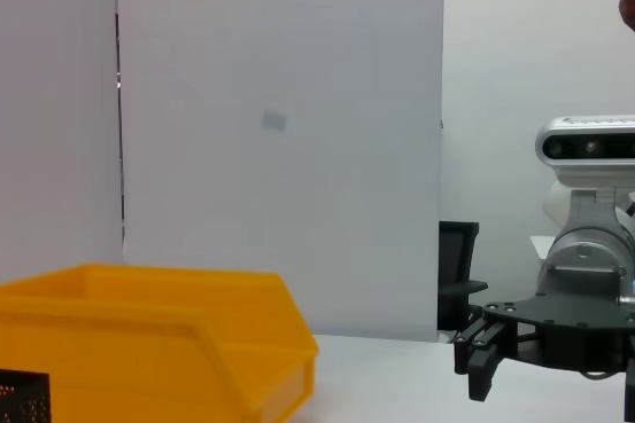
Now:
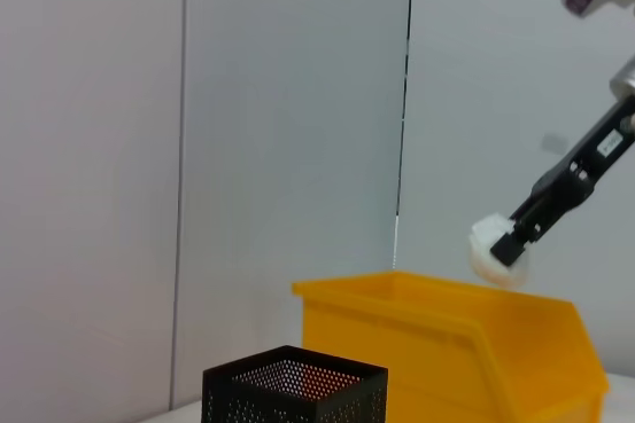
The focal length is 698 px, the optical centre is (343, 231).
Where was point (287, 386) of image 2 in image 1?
out of view
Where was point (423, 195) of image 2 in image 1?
[145, 180]
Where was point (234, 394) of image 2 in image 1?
out of view
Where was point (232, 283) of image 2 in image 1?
out of view
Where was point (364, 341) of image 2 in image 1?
[58, 343]
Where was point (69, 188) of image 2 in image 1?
out of view
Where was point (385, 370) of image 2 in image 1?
[45, 375]
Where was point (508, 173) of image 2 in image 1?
[229, 152]
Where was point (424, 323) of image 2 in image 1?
[118, 315]
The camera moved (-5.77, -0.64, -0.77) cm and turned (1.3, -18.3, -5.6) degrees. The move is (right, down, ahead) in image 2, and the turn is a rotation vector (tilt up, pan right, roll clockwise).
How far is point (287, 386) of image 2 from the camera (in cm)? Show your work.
Match in image 1: out of view, so can't triangulate
Depth ~ 41.2 cm
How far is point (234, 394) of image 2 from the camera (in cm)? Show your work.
Match in image 1: out of view, so can't triangulate
Depth ~ 35.0 cm
